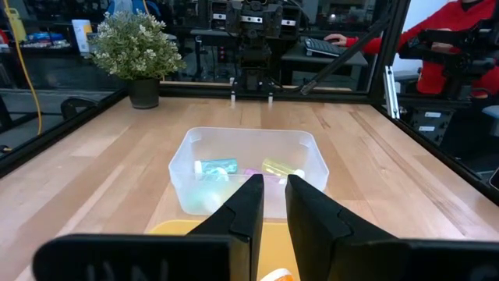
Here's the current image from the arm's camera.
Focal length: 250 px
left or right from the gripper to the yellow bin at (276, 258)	right
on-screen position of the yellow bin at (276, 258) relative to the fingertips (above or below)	below
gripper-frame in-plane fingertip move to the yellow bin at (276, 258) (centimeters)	right: 1.5, then down: 15.0
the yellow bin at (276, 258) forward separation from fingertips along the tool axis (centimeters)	11.2
